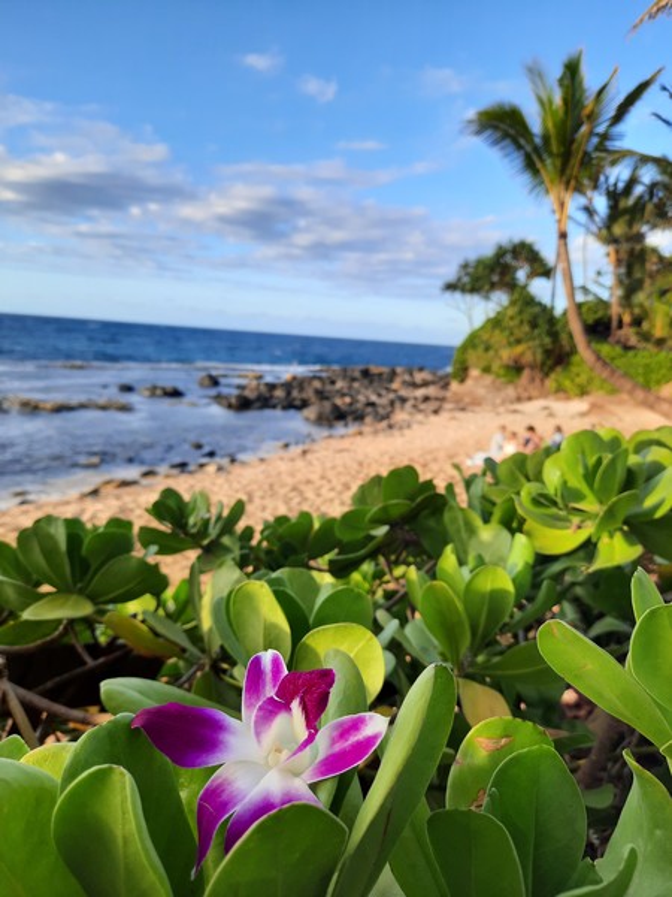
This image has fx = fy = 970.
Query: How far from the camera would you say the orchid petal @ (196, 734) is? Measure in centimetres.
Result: 27.3 centimetres.
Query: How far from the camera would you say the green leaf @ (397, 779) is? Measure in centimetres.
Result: 27.0 centimetres.
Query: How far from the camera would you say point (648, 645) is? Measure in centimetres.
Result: 27.6 centimetres.
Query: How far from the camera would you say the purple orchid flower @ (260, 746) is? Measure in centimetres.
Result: 27.4 centimetres.
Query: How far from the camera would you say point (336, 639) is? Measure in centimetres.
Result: 28.0 centimetres.
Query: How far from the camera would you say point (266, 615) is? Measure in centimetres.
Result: 28.4 centimetres.
